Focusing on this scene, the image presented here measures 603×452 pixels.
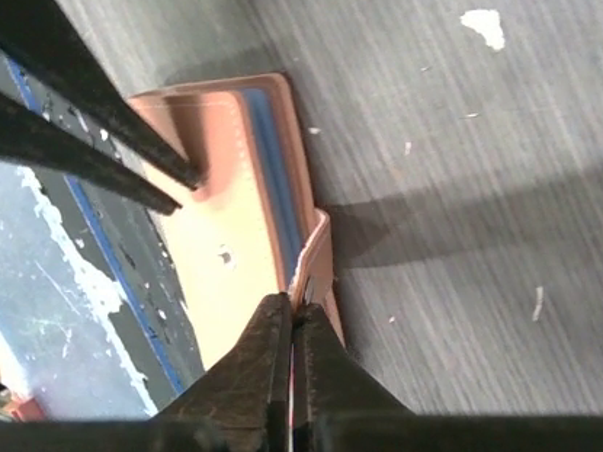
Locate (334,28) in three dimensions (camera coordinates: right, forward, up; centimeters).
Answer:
(0.8, 15.9, 5.0)

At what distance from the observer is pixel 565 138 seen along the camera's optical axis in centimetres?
12.6

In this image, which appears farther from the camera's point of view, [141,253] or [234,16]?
[141,253]

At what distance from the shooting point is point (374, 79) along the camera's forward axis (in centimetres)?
15.6

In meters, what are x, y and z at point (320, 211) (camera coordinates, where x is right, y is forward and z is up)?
(0.006, 0.189, 0.004)

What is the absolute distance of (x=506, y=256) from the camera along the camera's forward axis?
0.15m

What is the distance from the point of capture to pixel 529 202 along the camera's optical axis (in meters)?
0.14

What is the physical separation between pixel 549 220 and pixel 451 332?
49 mm

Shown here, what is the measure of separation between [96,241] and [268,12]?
0.20 metres

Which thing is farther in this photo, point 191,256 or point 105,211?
point 105,211

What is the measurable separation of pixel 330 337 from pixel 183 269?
0.12 meters

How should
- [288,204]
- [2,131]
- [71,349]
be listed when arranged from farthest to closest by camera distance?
[71,349]
[288,204]
[2,131]

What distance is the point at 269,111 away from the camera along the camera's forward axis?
6.89 inches

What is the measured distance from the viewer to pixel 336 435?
0.04 metres

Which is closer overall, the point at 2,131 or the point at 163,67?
the point at 2,131

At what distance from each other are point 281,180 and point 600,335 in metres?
0.09

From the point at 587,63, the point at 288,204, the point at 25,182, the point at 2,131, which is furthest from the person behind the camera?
the point at 25,182

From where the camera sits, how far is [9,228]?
17.81 inches

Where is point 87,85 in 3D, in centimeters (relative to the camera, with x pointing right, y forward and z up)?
(-5.2, 15.4, 3.4)

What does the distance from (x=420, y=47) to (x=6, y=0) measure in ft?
0.30

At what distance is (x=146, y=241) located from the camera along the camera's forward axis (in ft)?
0.98

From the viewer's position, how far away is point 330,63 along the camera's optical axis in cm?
16.5

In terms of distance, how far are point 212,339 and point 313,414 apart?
15.1 centimetres
